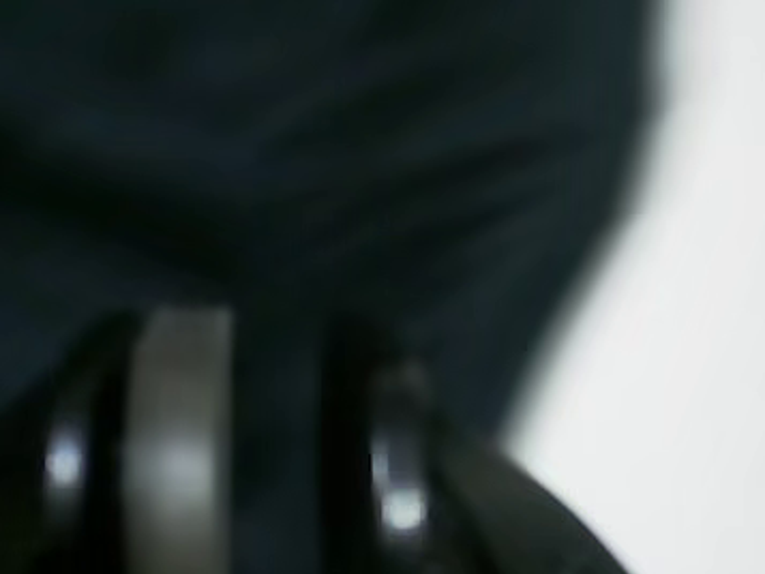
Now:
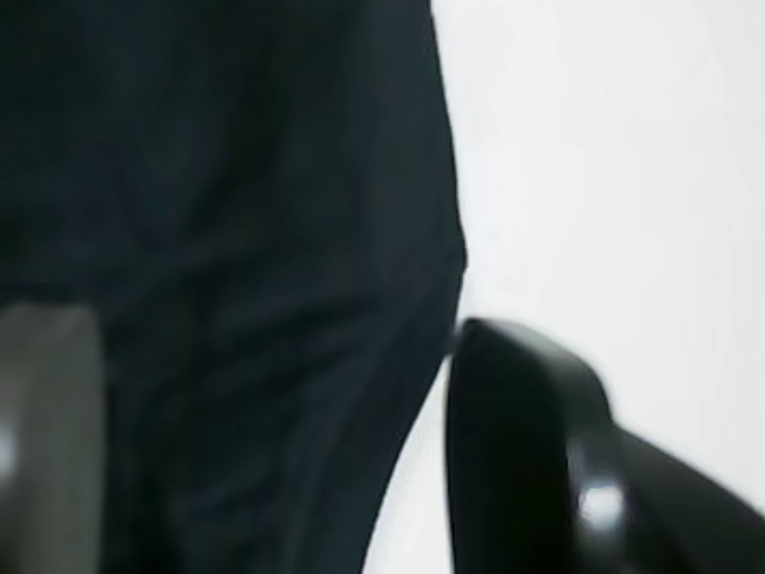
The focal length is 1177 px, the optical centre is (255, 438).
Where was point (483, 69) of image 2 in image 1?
out of view
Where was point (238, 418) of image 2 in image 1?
[400, 270]
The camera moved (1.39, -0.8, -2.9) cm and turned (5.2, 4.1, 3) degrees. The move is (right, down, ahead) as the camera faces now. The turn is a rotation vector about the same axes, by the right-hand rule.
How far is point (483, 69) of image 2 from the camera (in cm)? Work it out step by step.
Match in image 1: out of view, so can't triangulate
Depth by eye ≈ 29.5 cm
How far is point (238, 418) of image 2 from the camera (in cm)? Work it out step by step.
Match in image 1: (400, 270)
Lens distortion: small
With the camera's turn undone = (400, 270) rotated by (-5.2, -4.1, -3) degrees = (308, 374)
Parallax in x = 308 − 238 = 70 px
Pixels from centre = 308 − 255 = 53 px
Depth = (focal length × move right − pixels from centre × move ahead) / parallax = (1177 × 1.39 − 53 × (-2.9)) / 70 = (1636.03 − (-153.7)) / 70 = 1789.73 / 70 = 25.6 cm
